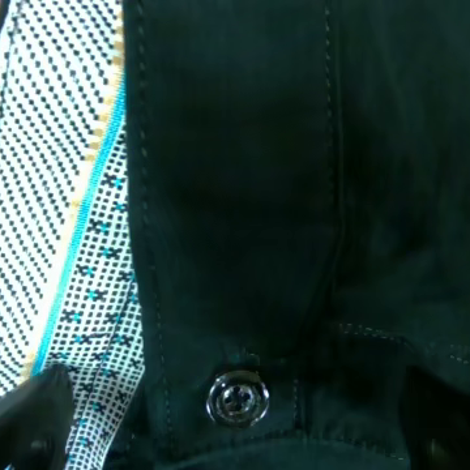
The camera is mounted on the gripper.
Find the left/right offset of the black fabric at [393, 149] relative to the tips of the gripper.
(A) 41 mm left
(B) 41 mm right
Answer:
(B) 41 mm right
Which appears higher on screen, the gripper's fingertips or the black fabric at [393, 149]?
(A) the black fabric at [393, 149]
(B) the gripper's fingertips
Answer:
(A) the black fabric at [393, 149]
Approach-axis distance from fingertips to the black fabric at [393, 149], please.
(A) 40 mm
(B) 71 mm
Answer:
(A) 40 mm
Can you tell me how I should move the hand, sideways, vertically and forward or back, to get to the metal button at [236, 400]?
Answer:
0 mm right; 15 mm down; 9 mm forward.
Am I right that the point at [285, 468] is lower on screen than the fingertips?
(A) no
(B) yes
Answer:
(B) yes
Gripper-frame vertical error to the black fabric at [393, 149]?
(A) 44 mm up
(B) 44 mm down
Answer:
(A) 44 mm up
